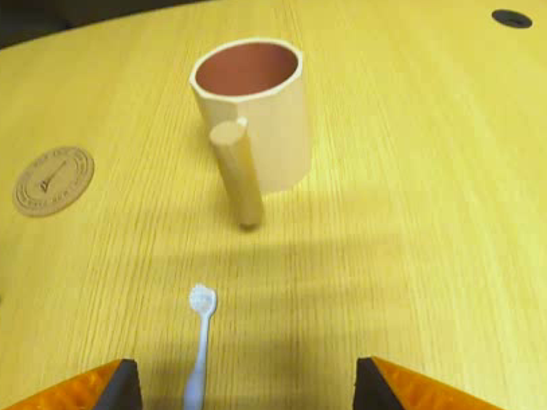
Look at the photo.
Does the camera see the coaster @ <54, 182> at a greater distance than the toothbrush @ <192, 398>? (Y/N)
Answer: Y
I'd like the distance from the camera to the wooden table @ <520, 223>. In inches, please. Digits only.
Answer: 10.7
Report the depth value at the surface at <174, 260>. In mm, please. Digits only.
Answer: 298
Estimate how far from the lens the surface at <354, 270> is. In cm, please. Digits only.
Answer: 27.4
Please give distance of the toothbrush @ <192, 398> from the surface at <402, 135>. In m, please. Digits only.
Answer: 0.273
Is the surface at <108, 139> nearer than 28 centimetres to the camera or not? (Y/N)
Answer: N
